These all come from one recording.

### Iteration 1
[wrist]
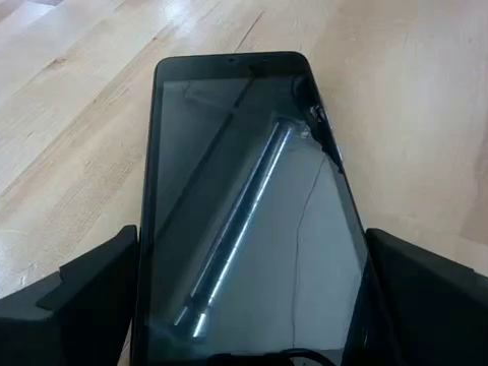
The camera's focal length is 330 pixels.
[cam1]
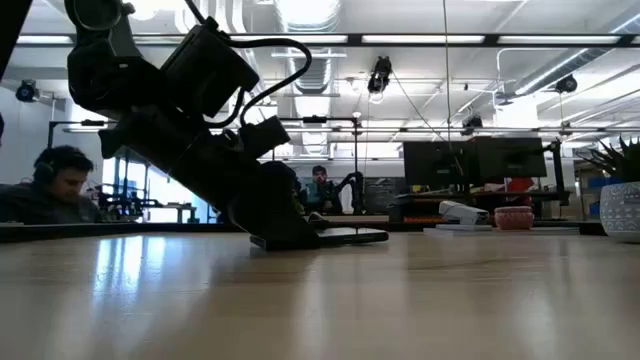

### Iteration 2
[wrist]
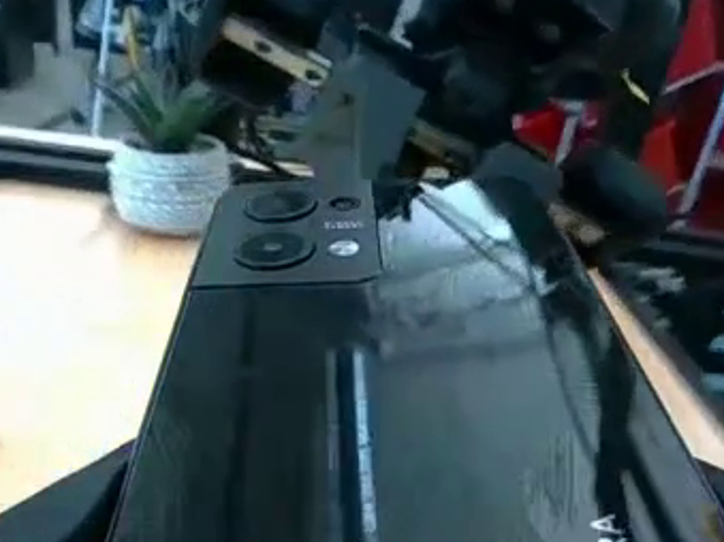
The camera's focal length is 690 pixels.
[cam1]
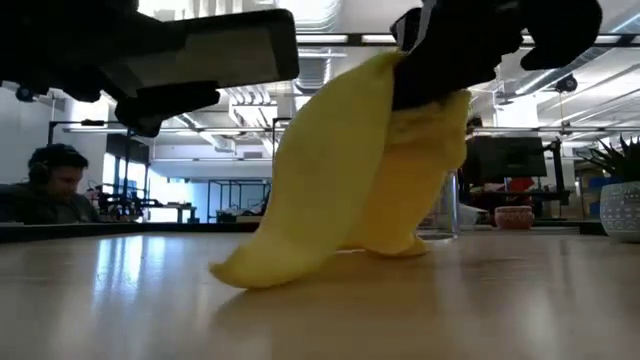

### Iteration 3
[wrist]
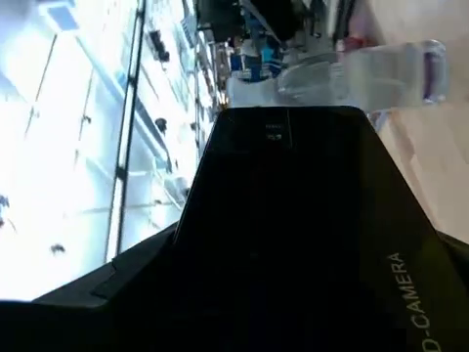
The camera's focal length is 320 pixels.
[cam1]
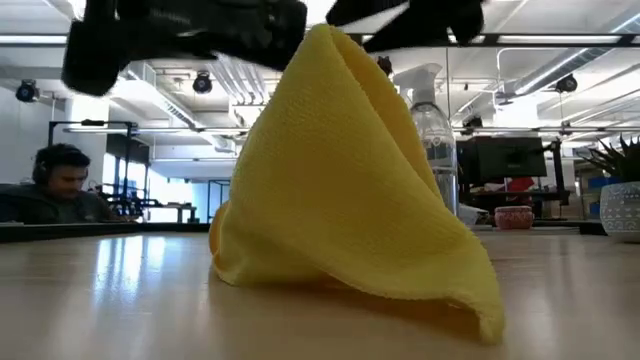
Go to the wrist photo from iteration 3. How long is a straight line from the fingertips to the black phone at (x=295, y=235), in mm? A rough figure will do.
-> 27 mm
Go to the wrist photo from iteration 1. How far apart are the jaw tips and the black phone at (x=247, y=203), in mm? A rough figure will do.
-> 19 mm
